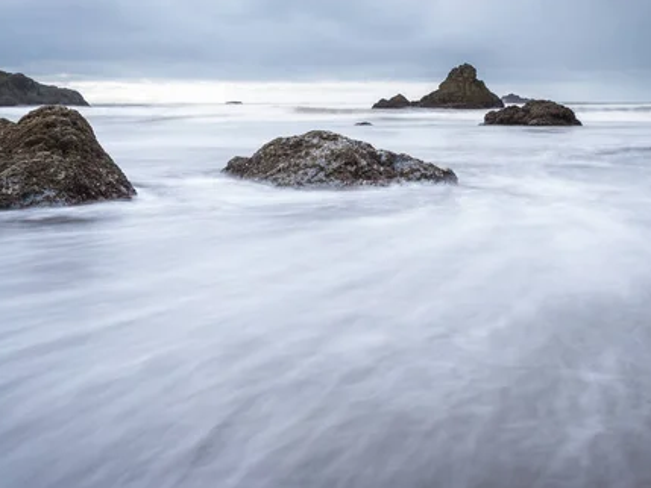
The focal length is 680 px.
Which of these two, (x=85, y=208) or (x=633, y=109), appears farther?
(x=633, y=109)

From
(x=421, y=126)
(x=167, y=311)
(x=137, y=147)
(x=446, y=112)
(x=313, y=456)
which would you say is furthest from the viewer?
(x=446, y=112)

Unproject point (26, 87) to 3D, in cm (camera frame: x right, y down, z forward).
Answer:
(-3032, -1595, 6991)

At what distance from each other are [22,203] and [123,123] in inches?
1085

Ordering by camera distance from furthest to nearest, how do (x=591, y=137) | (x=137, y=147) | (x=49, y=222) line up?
(x=591, y=137)
(x=137, y=147)
(x=49, y=222)

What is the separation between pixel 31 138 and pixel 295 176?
268 cm

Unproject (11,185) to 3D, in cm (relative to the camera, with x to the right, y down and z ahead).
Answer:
(-276, -51, 607)

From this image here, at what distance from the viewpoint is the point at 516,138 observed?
63.1ft

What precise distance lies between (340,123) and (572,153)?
23852 mm

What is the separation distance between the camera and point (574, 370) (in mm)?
2357

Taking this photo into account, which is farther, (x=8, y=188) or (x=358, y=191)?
(x=358, y=191)

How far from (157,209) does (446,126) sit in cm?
2547

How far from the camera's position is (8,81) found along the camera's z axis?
66.8m

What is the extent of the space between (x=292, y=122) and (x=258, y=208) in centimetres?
3202

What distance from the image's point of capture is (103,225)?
18.1 ft

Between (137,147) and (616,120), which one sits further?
(616,120)

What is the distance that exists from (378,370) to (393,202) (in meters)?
4.27

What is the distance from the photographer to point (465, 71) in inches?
2650

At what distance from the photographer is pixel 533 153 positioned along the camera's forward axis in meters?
13.8

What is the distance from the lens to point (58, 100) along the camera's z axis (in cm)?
7835

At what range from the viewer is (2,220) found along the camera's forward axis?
5635mm

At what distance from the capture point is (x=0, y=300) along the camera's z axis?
11.5ft

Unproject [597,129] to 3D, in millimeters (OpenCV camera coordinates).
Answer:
(9914, -4180, 24461)
